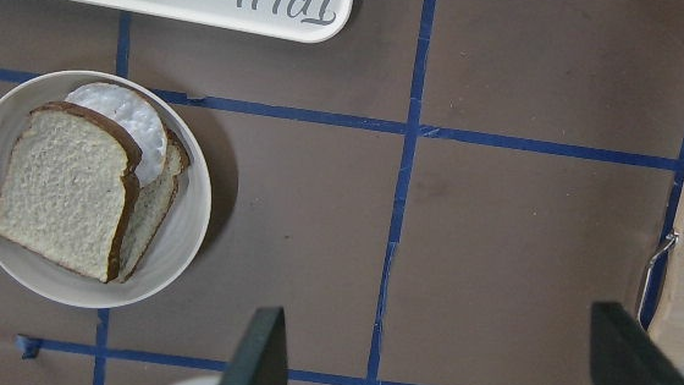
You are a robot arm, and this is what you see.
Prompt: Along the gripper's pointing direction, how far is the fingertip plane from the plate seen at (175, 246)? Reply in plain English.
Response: The plate seen at (175, 246) lies ahead of the gripper tips, along the gripper axis, by 31.1 cm.

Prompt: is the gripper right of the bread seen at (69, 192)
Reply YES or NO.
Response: YES

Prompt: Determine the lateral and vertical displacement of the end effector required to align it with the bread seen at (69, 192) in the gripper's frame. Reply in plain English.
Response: In the gripper's frame, pointing the fingers straight at the bread seen at (69, 192) calls for a shift of 26.7 cm left and 3.1 cm down.

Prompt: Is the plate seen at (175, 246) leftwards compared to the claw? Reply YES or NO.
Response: YES

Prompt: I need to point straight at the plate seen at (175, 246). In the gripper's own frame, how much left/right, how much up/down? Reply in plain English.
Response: In the end effector's frame, pointing the fingers straight at the plate seen at (175, 246) calls for a shift of 19.7 cm left and 8.5 cm down.

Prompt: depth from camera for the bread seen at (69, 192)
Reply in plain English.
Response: In camera coordinates, the bread seen at (69, 192) has a depth of 44.4 cm.

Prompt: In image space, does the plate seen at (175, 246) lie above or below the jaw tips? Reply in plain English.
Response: The plate seen at (175, 246) appears above the jaw tips in the picture.

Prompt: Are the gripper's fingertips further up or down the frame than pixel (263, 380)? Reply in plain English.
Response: The gripper's fingertips are further up in the frame.

